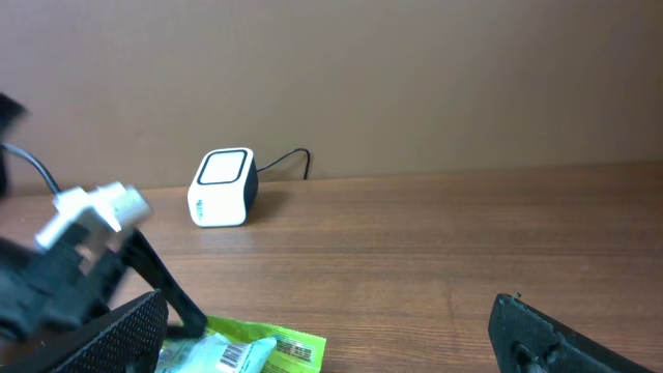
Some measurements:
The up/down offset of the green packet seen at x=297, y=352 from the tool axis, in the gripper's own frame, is 0.162 m down.
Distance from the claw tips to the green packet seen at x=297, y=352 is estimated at 0.201 m.
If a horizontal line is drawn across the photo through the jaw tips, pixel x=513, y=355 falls below it.
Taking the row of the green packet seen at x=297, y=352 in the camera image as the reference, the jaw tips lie above it.
